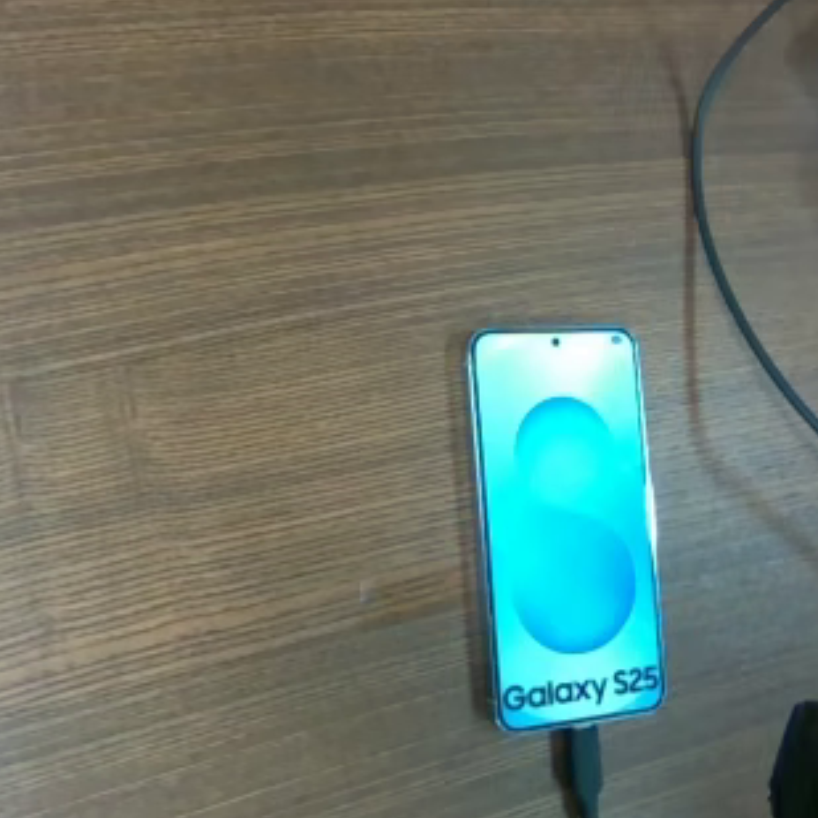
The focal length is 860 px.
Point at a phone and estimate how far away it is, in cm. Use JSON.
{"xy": [557, 377], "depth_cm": 32.3}
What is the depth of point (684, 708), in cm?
33.4
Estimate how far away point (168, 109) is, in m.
0.298
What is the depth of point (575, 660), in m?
0.314
